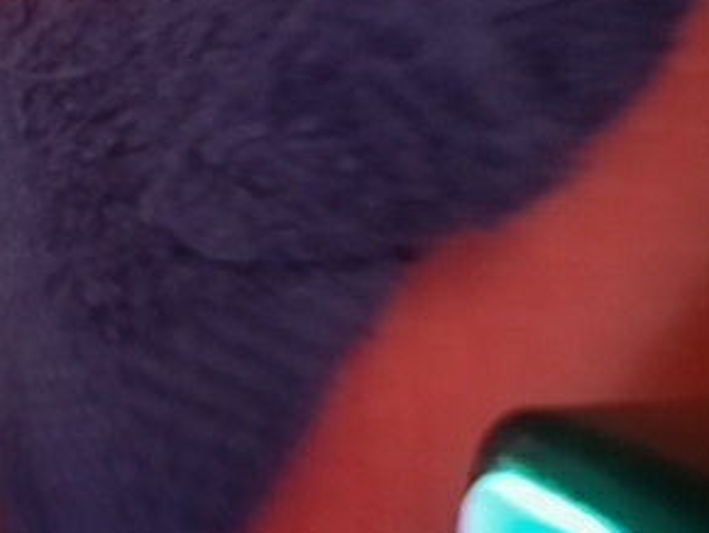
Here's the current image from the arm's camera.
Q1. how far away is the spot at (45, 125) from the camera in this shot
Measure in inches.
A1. roughly 3.3 in

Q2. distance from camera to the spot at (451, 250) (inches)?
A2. roughly 4.4 in

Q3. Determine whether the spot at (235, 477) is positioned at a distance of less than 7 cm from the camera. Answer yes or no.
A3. no

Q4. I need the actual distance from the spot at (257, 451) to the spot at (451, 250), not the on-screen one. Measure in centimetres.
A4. roughly 3.9 cm

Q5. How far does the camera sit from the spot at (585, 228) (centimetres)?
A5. roughly 11.8 cm

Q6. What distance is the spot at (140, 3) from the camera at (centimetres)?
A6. roughly 8.9 cm

